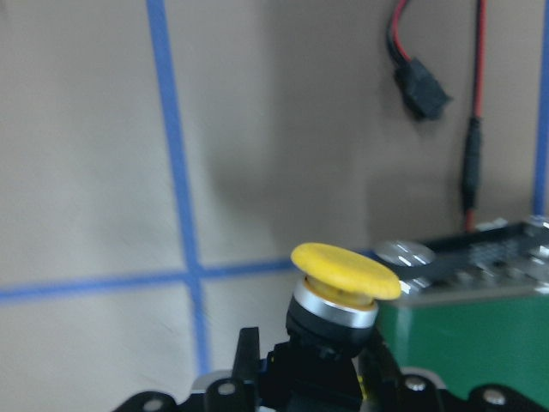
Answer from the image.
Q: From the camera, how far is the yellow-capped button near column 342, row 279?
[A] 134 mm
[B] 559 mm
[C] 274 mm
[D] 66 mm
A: A
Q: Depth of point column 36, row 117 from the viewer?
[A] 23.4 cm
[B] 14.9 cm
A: A
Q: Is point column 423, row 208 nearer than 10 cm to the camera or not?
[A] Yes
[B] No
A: B
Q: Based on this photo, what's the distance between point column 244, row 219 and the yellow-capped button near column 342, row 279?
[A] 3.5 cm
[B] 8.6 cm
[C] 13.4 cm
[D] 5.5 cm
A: C
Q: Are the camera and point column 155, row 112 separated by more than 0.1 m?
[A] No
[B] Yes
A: B
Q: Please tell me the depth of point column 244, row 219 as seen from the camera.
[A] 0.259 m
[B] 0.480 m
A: A
